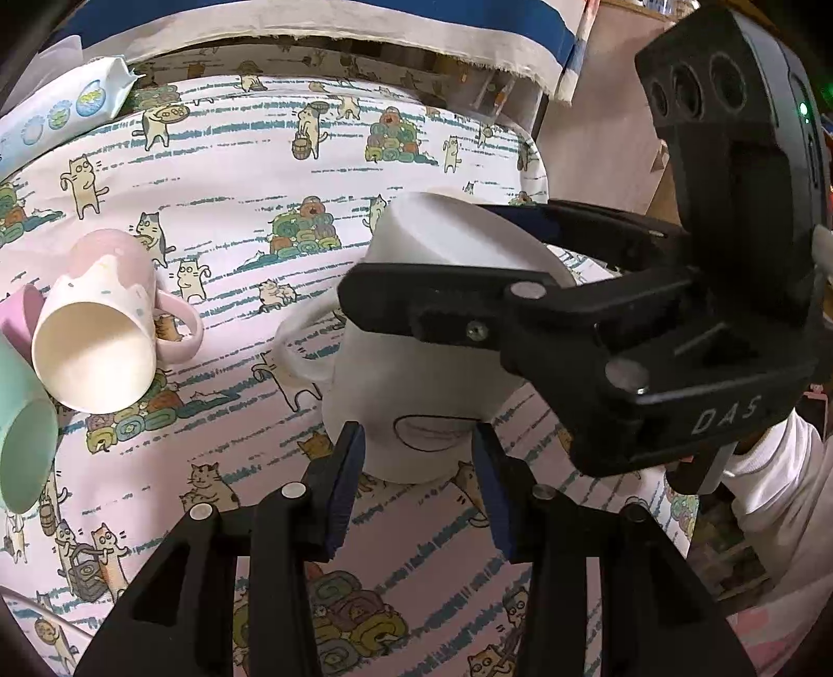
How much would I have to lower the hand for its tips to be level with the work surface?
Roughly 41 millimetres.
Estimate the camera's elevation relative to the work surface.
Roughly 153 millimetres.
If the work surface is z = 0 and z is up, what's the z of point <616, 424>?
Roughly 126 millimetres.
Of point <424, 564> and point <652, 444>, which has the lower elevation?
Point <424, 564>.
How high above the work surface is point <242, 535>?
Roughly 67 millimetres.
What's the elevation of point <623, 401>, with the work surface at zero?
Roughly 129 millimetres.
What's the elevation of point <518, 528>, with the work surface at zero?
Roughly 82 millimetres.
